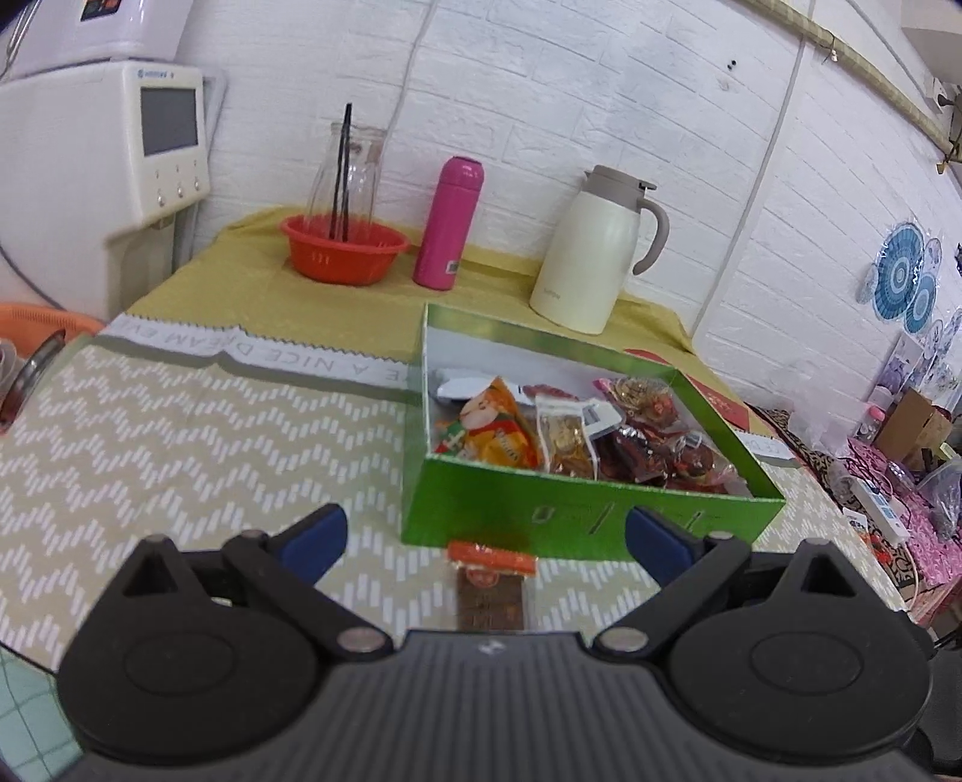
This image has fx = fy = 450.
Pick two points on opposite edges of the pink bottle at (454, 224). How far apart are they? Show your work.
Actual size ≈ 6.0 cm
Edge pixels: (428, 217), (469, 229)
Size in the image = √((469 - 428)² + (229 - 217)²) = 43 px
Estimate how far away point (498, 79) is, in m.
0.554
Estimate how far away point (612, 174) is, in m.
0.578
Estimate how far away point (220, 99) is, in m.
0.472
